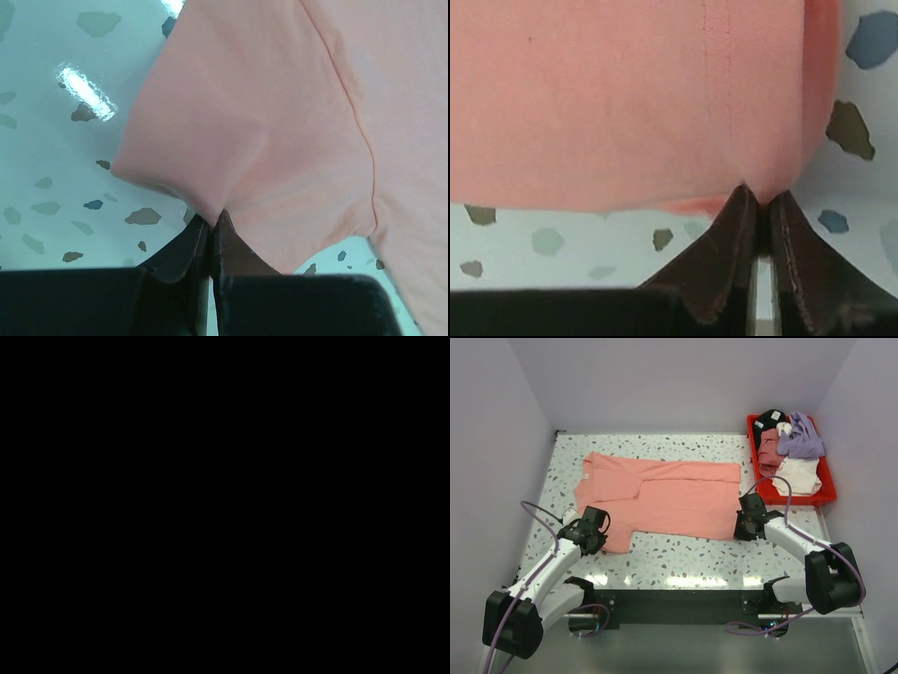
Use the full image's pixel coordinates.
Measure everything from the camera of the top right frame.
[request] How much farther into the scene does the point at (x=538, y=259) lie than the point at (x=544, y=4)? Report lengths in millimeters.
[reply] 57 millimeters
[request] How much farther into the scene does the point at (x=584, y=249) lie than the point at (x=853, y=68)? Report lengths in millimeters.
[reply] 63 millimeters
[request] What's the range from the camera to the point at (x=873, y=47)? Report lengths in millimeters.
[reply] 127 millimeters
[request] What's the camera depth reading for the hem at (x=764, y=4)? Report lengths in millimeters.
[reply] 127 millimeters
